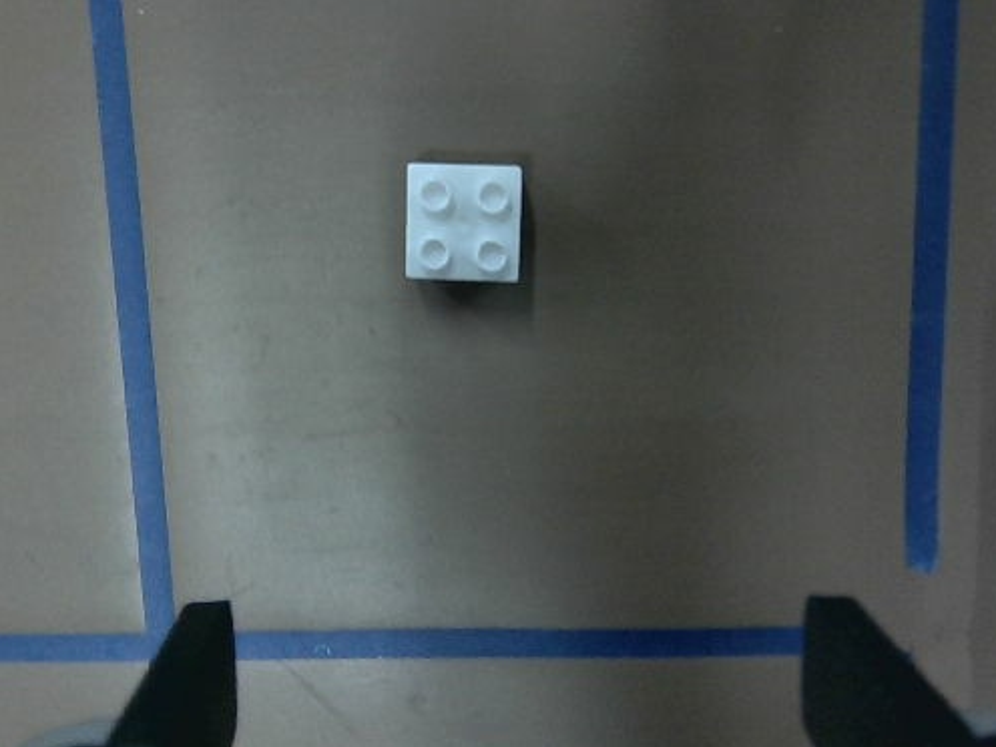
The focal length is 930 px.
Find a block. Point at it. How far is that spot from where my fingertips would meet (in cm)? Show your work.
Where the fingertips would meet: pixel (523, 610), depth ≈ 16.0 cm
Block: pixel (460, 203), depth ≈ 27.7 cm
Forward = object depth - fingertip depth = 27.7 - 16.0 = 11.7 cm
Right of the fingertips ≈ -1.0 cm
Down from the fingertips ≈ -7.9 cm
Distance = sqrt(forward^2 + right^2 + down^2) = sqrt(11.7^2 + (-1.0)^2 + (-7.9)^2) = 14.2 cm
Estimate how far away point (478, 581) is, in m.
0.310
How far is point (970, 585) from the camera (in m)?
0.300
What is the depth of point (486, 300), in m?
0.295
